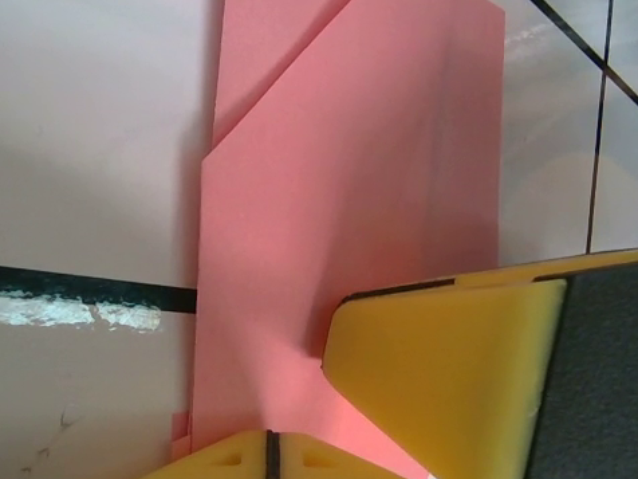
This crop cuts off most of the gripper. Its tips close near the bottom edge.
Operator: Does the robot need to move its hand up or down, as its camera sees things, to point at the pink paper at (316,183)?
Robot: Up from the camera's view.
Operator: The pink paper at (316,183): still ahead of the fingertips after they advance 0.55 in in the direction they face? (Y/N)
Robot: Y
